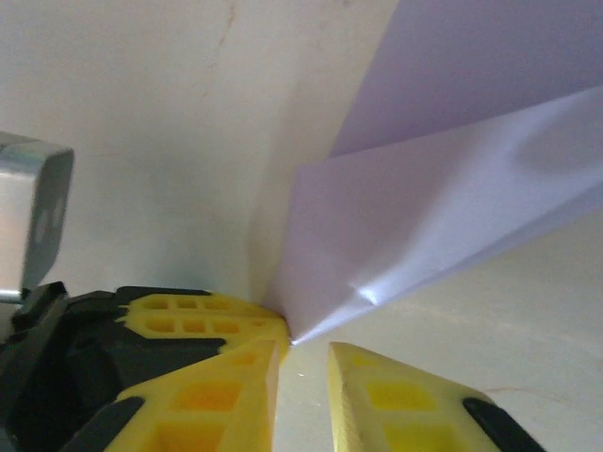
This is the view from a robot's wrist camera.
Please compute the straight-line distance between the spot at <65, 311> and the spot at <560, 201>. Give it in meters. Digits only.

0.162

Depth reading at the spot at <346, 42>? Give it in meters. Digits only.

0.113

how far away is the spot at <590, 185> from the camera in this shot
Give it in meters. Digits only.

0.093

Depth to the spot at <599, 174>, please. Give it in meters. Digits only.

0.091

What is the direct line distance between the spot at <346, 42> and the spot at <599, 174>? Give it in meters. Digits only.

0.077

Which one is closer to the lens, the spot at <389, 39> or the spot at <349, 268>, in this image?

spot at <389, 39>

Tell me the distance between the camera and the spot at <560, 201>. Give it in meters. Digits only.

0.097

